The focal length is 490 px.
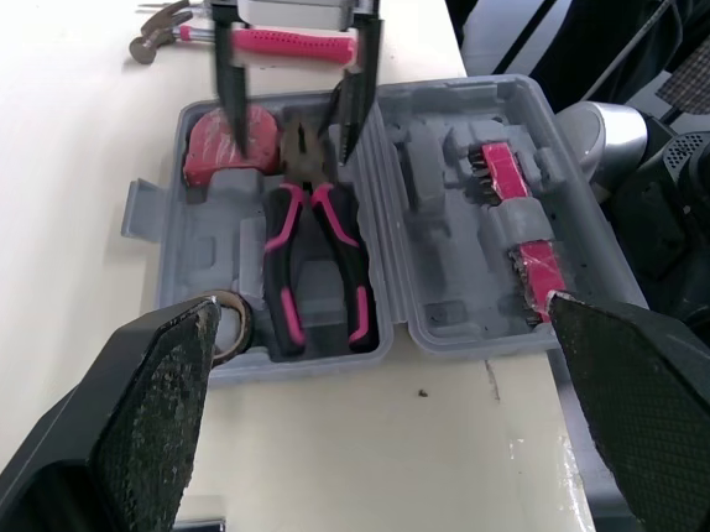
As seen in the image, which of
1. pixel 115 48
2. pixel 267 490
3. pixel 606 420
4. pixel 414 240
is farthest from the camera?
pixel 115 48

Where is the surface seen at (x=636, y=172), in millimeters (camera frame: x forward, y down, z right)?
(349, -67, 201)

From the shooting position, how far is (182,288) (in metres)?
0.241

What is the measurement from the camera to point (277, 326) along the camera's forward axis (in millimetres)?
229

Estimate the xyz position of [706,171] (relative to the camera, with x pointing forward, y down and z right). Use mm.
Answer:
(291, -56, 209)

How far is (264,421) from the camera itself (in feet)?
0.703

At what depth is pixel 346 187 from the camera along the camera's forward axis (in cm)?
27.3

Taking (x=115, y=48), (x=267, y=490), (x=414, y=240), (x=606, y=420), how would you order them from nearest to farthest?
(x=606, y=420)
(x=267, y=490)
(x=414, y=240)
(x=115, y=48)

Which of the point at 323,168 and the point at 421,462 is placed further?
the point at 323,168

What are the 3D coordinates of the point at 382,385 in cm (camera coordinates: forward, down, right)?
(22.4, 5.5, 1.3)

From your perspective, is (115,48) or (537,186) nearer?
(537,186)

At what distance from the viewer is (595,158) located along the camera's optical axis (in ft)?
1.236

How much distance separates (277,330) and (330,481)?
70 millimetres

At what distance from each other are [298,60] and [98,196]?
17.5 centimetres

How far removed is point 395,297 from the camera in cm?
23.1

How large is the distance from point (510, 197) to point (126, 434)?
24.5cm

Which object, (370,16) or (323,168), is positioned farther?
(323,168)

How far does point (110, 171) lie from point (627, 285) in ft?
0.968

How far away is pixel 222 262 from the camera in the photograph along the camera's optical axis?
0.817ft

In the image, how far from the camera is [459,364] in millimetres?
230

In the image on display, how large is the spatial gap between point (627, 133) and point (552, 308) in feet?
1.134

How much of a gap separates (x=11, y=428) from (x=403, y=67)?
0.319m

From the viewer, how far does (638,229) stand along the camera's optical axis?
33.7 cm
